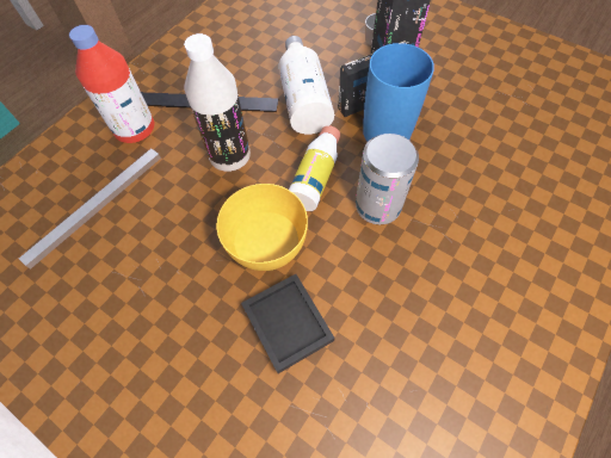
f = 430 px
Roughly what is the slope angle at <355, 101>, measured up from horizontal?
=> Around 90°.
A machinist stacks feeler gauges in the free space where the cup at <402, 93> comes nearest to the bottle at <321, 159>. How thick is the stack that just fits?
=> Around 4 centimeters.
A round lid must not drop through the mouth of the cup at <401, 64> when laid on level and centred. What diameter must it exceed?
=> Around 8 centimeters.
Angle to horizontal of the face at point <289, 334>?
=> Around 0°.
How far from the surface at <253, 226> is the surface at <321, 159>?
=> Around 13 centimeters.
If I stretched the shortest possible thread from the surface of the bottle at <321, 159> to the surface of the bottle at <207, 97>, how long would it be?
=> Around 9 centimeters.
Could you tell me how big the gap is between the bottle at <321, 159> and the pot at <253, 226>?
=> Around 1 centimeter.
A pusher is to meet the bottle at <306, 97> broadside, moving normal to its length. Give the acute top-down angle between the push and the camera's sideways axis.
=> Around 8°.
